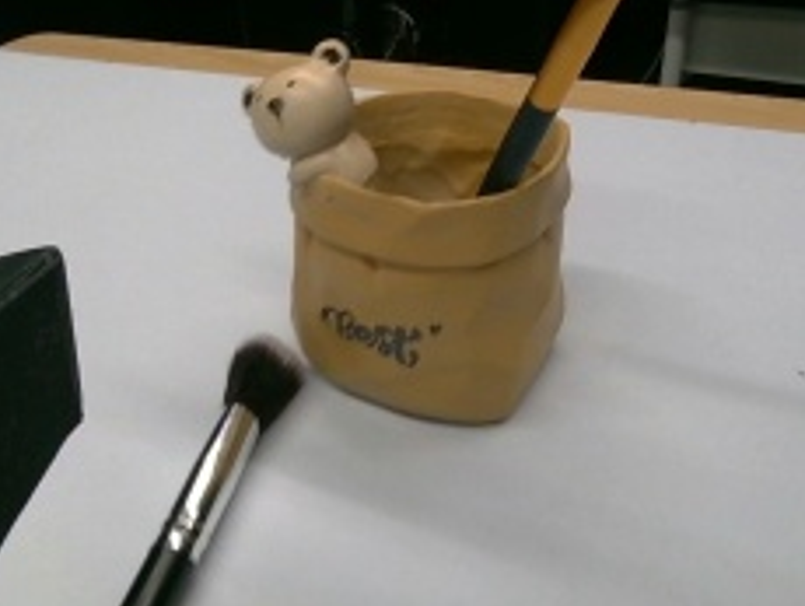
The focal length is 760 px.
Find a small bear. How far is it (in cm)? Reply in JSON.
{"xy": [299, 103], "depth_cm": 19.0}
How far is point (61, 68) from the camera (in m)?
0.555
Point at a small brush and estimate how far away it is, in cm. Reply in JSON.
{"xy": [267, 376], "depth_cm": 22.9}
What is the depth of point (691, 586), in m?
0.175
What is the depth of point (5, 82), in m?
0.540
